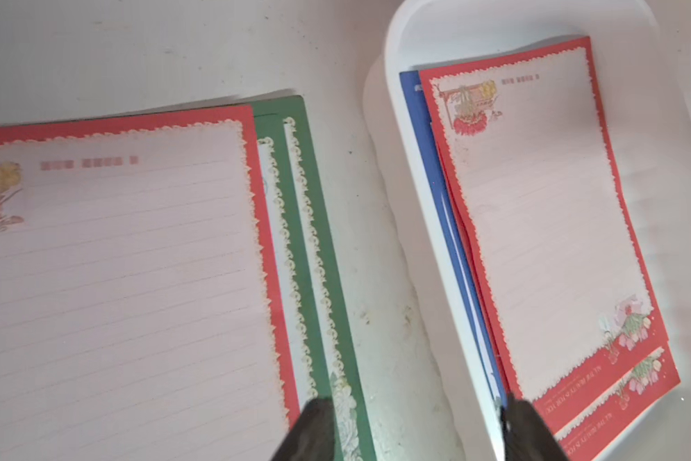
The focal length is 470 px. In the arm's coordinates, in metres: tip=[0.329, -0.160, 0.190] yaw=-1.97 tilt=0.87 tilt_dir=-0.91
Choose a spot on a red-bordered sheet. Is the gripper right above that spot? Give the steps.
Red-bordered sheet: at (521, 126)
Where the gripper would land: (249, 350)
Error right in the image ~ 0.190 m
Error up in the image ~ 0.144 m
Image right, in the arm's axes = (cos(yaw), sin(yaw)) = (cos(-1.97), sin(-1.97)) = (-0.389, -0.921)
Image up, in the arm's axes = (-sin(yaw), cos(yaw)) = (0.921, -0.389)
Move = error right * image right + error up * image up = 0.190 * (-0.389, -0.921) + 0.144 * (0.921, -0.389) = (0.059, -0.231) m
Target = tip + move = (0.329, -0.160) + (0.059, -0.231) = (0.388, -0.391) m
Distance to move = sqrt(0.059**2 + (-0.231)**2) = 0.238 m
Lined up (within 0.02 m)? 0.238 >= 0.02, so no
